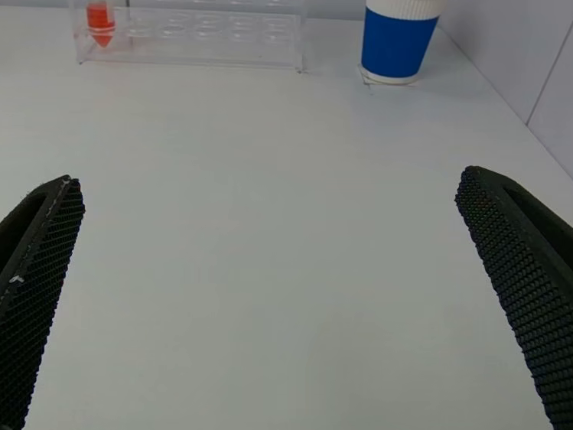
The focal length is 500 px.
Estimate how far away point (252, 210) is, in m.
0.339
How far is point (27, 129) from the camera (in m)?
0.412
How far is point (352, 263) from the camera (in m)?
0.302
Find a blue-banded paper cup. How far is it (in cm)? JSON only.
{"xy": [402, 12], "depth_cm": 45.2}
